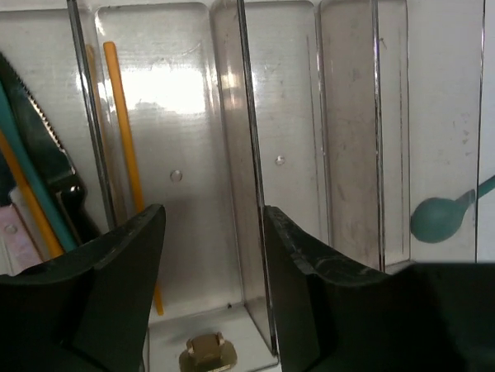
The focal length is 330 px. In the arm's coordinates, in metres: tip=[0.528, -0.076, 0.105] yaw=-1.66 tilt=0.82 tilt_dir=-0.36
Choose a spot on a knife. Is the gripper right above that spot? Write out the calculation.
Knife: at (50, 159)
Going straight down, the gripper lands at: (186, 188)
Gap right in the picture: about -0.085 m
Gap up in the picture: about 0.022 m
Picture right, in the arm's axes = (cos(yaw), sin(yaw)) = (cos(-1.66), sin(-1.66)) = (-0.089, -0.996)
Picture up, in the arm's axes = (-sin(yaw), cos(yaw)) = (0.996, -0.089)
Move = gap right * picture right + gap up * picture up = -0.085 * (-0.089, -0.996) + 0.022 * (0.996, -0.089) = (0.029, 0.083) m
Target = tip + move = (0.528, -0.076) + (0.029, 0.083) = (0.557, 0.007) m
Length of the move = sqrt(0.029^2 + 0.083^2) = 0.088 m
Lined up (within 0.02 m)? 0.088 >= 0.02, so no
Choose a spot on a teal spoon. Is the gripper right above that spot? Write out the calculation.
Teal spoon: at (437, 218)
Going straight down, the gripper lands at: (186, 188)
Gap right in the picture: about 0.216 m
Gap up in the picture: about -0.033 m
Picture right, in the arm's axes = (cos(yaw), sin(yaw)) = (cos(-1.66), sin(-1.66)) = (-0.089, -0.996)
Picture up, in the arm's axes = (-sin(yaw), cos(yaw)) = (0.996, -0.089)
Move = gap right * picture right + gap up * picture up = 0.216 * (-0.089, -0.996) + (-0.033) * (0.996, -0.089) = (-0.052, -0.212) m
Target = tip + move = (0.528, -0.076) + (-0.052, -0.212) = (0.476, -0.288) m
Length of the move = sqrt((-0.052)^2 + (-0.212)^2) = 0.218 m
Lined up (within 0.02 m)? 0.218 >= 0.02, so no
